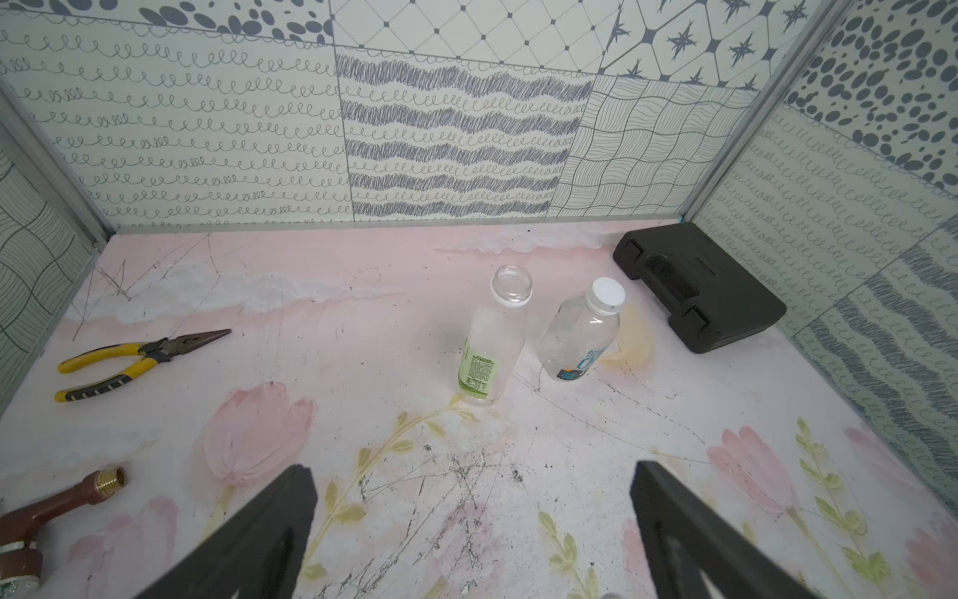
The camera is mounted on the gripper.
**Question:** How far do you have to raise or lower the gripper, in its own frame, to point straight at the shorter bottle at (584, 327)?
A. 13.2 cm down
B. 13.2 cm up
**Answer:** A

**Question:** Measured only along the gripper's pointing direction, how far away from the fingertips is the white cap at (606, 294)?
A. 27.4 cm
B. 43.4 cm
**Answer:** A

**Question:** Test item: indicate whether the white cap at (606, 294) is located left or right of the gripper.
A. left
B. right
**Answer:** B

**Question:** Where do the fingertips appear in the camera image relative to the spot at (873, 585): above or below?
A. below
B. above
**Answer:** B

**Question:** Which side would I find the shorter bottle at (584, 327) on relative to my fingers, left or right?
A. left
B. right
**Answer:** B

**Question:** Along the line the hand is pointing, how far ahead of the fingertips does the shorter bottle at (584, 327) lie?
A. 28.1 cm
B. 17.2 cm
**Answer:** A

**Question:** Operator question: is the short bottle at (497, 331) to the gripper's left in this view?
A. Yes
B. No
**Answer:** B

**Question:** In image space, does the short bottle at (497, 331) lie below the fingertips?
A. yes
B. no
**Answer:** B

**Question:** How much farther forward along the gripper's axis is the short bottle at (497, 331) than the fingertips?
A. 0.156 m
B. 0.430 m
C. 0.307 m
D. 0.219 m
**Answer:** D

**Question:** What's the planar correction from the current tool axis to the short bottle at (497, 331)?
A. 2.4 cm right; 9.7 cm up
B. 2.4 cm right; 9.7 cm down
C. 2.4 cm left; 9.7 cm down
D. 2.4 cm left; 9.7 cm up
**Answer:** B

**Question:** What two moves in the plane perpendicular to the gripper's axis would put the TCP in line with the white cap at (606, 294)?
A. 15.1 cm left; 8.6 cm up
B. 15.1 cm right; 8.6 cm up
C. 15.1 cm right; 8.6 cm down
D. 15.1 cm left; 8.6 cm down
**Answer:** C

